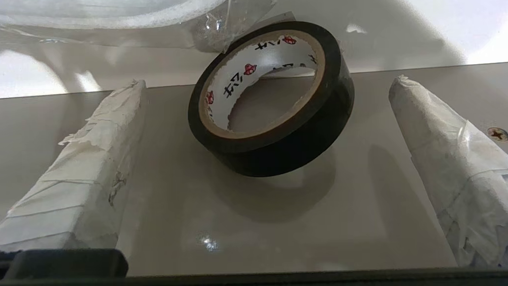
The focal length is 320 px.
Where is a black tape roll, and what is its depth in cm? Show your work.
Pixel: (264, 153)
Opposite edges: (212, 153), (338, 46)
Apparent size = √((338 - 212)² + (153 - 46)²) = 165 px
Physical size ≈ 6.5 cm
Distance = focal length · physical size / apparent size = 320 · 6.5 / 165 = 12.6 cm
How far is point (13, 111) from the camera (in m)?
0.185
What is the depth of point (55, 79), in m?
0.185
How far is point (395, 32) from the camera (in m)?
0.160
